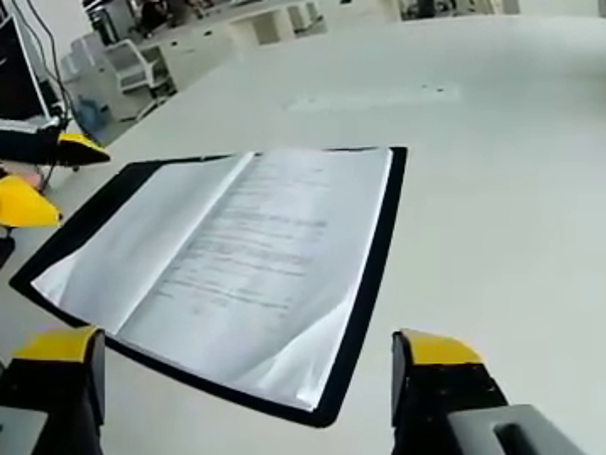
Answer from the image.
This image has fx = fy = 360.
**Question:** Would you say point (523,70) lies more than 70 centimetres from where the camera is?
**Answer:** no

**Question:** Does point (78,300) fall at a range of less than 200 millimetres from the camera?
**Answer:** no

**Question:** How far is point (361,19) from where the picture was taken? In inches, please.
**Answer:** 82.6 inches

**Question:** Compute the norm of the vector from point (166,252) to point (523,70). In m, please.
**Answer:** 0.620 metres

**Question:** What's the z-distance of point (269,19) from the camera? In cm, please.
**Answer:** 286.4 centimetres

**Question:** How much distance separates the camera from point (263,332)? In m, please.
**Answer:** 0.249 metres

